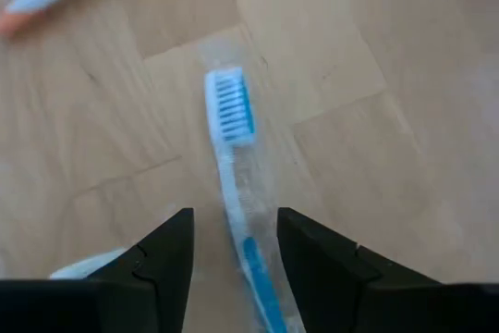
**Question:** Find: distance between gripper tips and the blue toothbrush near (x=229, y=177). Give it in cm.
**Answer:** 1.7 cm.

